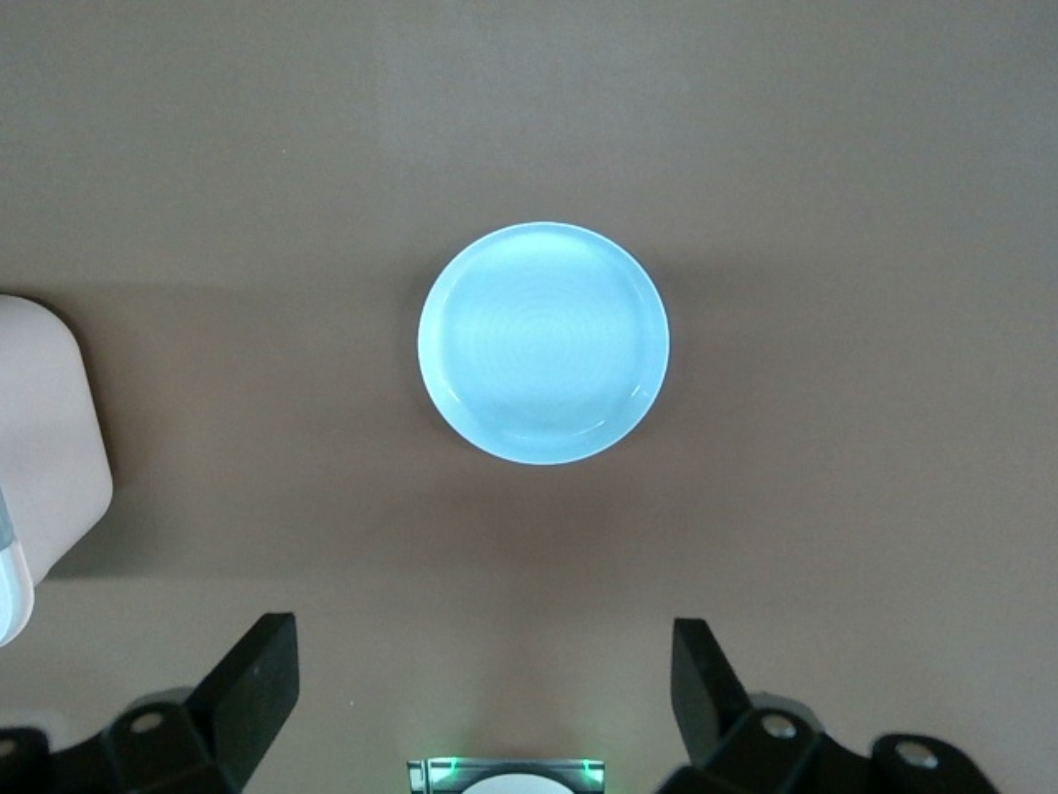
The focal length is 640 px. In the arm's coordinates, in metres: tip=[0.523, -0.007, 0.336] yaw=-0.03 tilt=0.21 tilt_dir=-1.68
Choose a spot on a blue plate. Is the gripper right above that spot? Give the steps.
Blue plate: pixel (544, 344)
Where the gripper would land: (521, 336)
Offset right in the image ≈ 0.017 m
Offset up in the image ≈ -0.006 m
Image right, in the arm's axes = (cos(yaw), sin(yaw)) = (cos(-0.03), sin(-0.03)) = (1.000, -0.030)
Image up, in the arm's axes = (-sin(yaw), cos(yaw)) = (0.030, 1.000)
Move = offset right · image right + offset up · image up = 0.017 · (1.000, -0.030) + (-0.006) · (0.030, 1.000) = (0.017, -0.007) m
Target = tip + move = (0.523, -0.007) + (0.017, -0.007) = (0.540, -0.014) m
Length of the move = √(0.017² + (-0.007)²) = 0.018 m
Lined up (within 0.02 m)? 0.018 < 0.02, so yes
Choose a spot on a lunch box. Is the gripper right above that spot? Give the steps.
Lunch box: pixel (42, 447)
Where the gripper would land: (521, 336)
Offset right in the image ≈ -0.321 m
Offset up in the image ≈ -0.054 m
Image right, in the arm's axes = (cos(yaw), sin(yaw)) = (cos(-0.03), sin(-0.03)) = (1.000, -0.030)
Image up, in the arm's axes = (-sin(yaw), cos(yaw)) = (0.030, 1.000)
Move = offset right · image right + offset up · image up = -0.321 · (1.000, -0.030) + (-0.054) · (0.030, 1.000) = (-0.323, -0.044) m
Target = tip + move = (0.523, -0.007) + (-0.323, -0.044) = (0.200, -0.051) m
Length of the move = √((-0.323)² + (-0.044)²) = 0.326 m
Lined up (within 0.02 m)? 0.326 ≥ 0.02, so no
